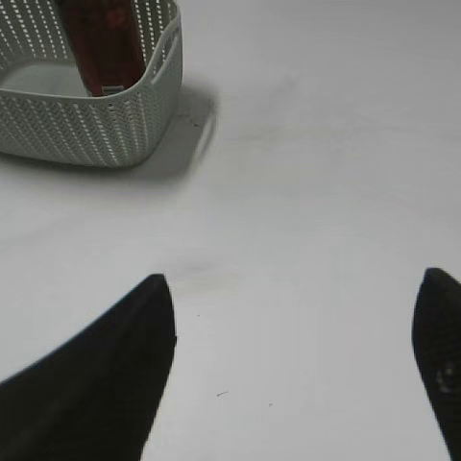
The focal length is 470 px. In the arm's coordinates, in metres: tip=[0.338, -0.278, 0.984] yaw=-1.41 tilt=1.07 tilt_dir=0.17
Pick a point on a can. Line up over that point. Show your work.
Can: at (105, 43)
Going straight down, the gripper lands at: (295, 458)
Gap right in the image ≈ -0.140 m
Gap up in the image ≈ 0.266 m
Image right, in the arm's axes = (cos(yaw), sin(yaw)) = (cos(-1.41), sin(-1.41)) = (0.160, -0.987)
Image up, in the arm's axes = (-sin(yaw), cos(yaw)) = (0.987, 0.160)
Move = gap right * image right + gap up * image up = -0.140 * (0.160, -0.987) + 0.266 * (0.987, 0.160) = (0.240, 0.181) m
Goal = tip + move = (0.338, -0.278) + (0.240, 0.181) = (0.578, -0.097) m
Length of the move = sqrt(0.240^2 + 0.181^2) = 0.301 m
Already lined up (within 0.02 m)? 0.301 >= 0.02, so no
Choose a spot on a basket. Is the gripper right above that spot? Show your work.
Basket: at (99, 124)
Going straight down, the gripper lands at: (295, 458)
Gap right in the image ≈ -0.142 m
Gap up in the image ≈ 0.210 m
Image right, in the arm's axes = (cos(yaw), sin(yaw)) = (cos(-1.41), sin(-1.41)) = (0.160, -0.987)
Image up, in the arm's axes = (-sin(yaw), cos(yaw)) = (0.987, 0.160)
Move = gap right * image right + gap up * image up = -0.142 * (0.160, -0.987) + 0.210 * (0.987, 0.160) = (0.185, 0.174) m
Goal = tip + move = (0.338, -0.278) + (0.185, 0.174) = (0.523, -0.104) m
Length of the move = sqrt(0.185^2 + 0.174^2) = 0.254 m
Lined up (within 0.02 m)? 0.254 >= 0.02, so no
